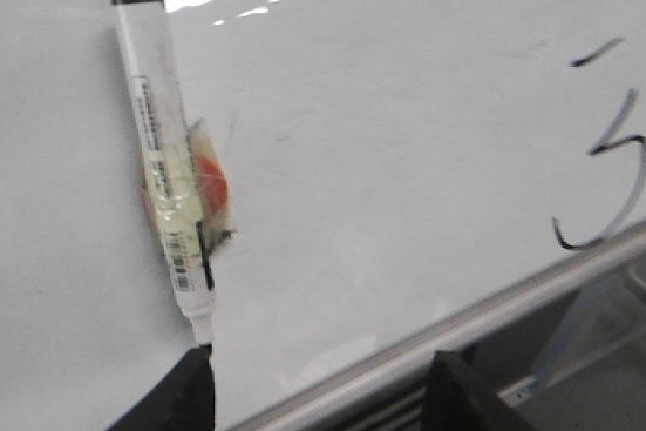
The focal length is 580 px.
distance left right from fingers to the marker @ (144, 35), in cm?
left: 5.1 cm
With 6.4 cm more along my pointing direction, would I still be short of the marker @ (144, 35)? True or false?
true
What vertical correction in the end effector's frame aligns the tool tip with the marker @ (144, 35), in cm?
up: 6.4 cm
